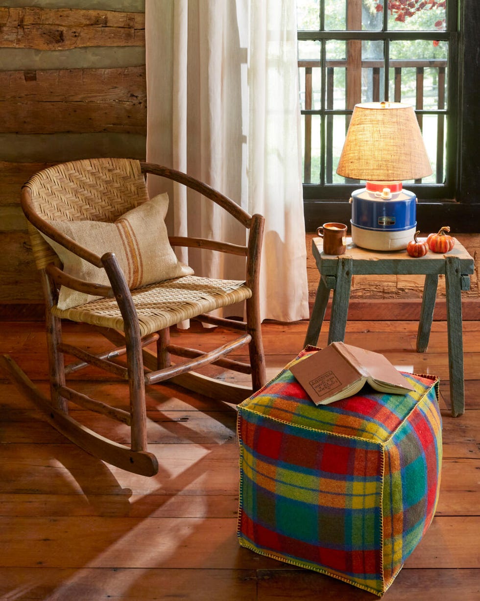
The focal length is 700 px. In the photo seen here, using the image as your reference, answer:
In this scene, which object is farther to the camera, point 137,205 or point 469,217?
point 469,217

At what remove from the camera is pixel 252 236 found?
7.23ft

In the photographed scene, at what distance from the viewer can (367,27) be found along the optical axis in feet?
9.70

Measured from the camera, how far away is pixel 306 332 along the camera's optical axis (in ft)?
8.72

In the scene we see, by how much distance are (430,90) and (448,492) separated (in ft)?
6.08

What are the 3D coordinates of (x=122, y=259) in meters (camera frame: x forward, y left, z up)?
(2.16, 0.36, 0.13)

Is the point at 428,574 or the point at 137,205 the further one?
the point at 137,205

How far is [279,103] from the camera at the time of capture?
2.83 metres

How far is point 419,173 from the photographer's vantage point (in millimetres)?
2195

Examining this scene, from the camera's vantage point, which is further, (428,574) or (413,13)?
(413,13)

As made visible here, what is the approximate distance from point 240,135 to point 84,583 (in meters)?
1.86

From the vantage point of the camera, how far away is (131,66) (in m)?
2.87

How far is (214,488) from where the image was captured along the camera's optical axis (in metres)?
1.90

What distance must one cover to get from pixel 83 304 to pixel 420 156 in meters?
1.15

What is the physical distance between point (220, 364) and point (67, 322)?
3.42 feet

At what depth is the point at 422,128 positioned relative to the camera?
120 inches

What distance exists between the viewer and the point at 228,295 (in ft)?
7.00

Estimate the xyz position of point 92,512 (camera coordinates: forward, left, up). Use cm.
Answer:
(180, 38, -54)

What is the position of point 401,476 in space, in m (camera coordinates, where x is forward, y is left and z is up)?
(1.45, -0.33, -0.36)

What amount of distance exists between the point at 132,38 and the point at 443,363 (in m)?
1.78

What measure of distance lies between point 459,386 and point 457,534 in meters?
0.65

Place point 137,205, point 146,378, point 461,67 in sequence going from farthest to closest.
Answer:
point 461,67, point 137,205, point 146,378

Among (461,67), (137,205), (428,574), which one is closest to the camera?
(428,574)
